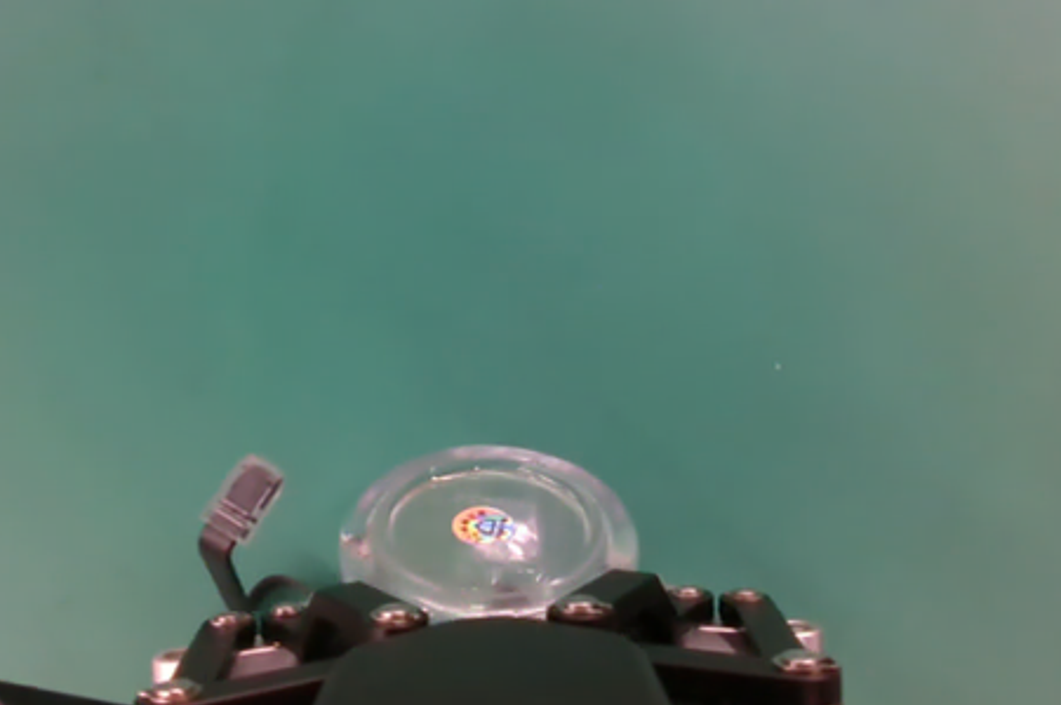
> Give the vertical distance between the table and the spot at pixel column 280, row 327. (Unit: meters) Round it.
0.00
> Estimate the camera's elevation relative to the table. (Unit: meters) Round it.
0.40
